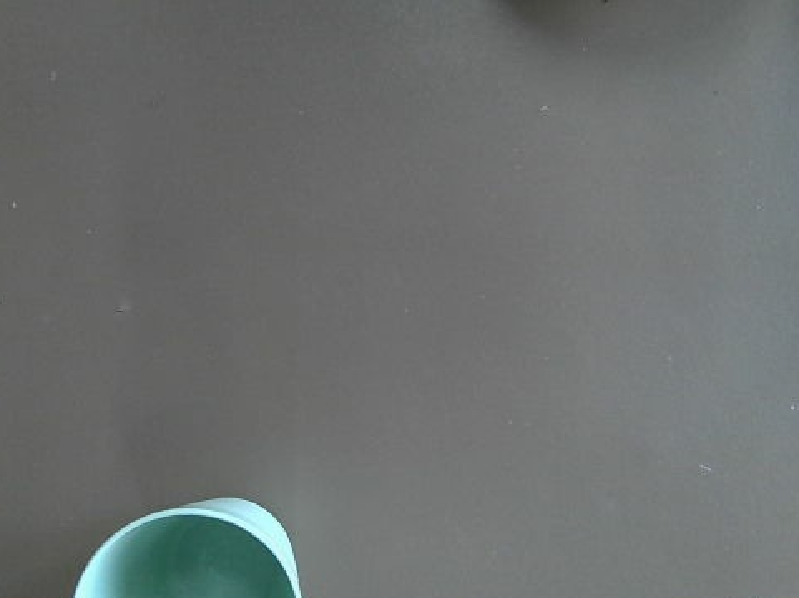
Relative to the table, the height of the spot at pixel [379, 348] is 0 millimetres.
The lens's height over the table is 342 millimetres.
